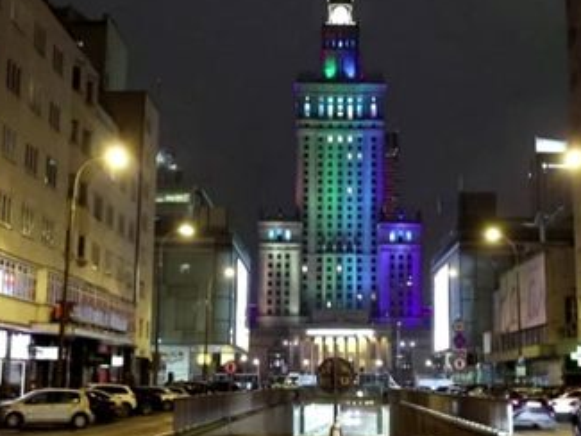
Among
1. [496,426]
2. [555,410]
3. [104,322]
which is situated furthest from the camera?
[104,322]

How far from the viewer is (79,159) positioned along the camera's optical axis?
65.4 metres

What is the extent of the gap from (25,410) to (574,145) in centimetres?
4655

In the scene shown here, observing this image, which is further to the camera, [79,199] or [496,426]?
[79,199]

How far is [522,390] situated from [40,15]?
3196 cm

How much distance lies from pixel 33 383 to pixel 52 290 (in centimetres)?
511

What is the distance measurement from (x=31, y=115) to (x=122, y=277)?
25263mm

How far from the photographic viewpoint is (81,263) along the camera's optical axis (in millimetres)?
65619

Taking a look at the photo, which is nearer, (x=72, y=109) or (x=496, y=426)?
(x=496, y=426)

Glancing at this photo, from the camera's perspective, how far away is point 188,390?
6767 centimetres

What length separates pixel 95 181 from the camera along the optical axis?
229 ft

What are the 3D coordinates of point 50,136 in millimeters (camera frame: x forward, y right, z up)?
(59258, -13328, 4538)

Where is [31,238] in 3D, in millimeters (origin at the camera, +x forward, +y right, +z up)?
(54918, -13336, -1054)

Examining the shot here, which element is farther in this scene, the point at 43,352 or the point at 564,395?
the point at 43,352

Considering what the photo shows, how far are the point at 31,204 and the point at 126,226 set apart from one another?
1007 inches

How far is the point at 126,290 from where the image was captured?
8002cm

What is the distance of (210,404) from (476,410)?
10.2 metres

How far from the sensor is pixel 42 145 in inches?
2259

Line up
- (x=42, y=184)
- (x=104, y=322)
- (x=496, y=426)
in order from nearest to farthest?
(x=496, y=426) < (x=42, y=184) < (x=104, y=322)

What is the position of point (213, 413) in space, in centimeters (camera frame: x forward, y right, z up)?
(4136, -299, -764)

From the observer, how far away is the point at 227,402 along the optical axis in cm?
4507

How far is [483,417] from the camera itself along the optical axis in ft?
118

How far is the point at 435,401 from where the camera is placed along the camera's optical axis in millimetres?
50182
